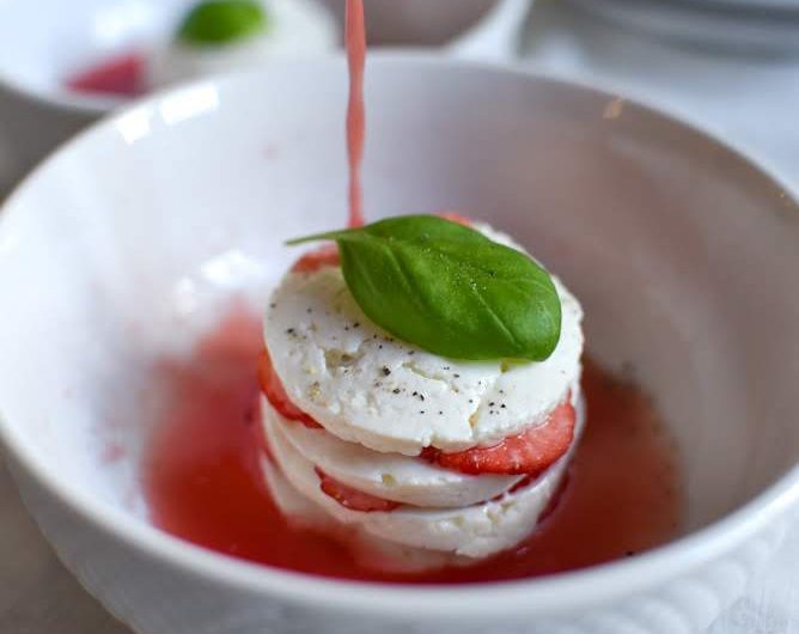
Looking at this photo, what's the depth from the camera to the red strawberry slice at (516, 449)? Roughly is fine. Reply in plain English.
The depth of the red strawberry slice at (516, 449) is 11 in.

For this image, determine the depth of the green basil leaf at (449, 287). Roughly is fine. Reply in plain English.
The green basil leaf at (449, 287) sits 11 in from the camera.

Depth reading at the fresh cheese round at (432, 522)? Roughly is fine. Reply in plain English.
From the viewpoint of this photo, the fresh cheese round at (432, 522) is 11 in away.

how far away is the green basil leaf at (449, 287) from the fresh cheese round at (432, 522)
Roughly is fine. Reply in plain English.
The real-world distance between the fresh cheese round at (432, 522) and the green basil leaf at (449, 287) is approximately 2 in.

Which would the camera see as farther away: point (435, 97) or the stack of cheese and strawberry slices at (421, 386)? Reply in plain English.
Of point (435, 97) and the stack of cheese and strawberry slices at (421, 386), the more distant from the viewpoint is point (435, 97).

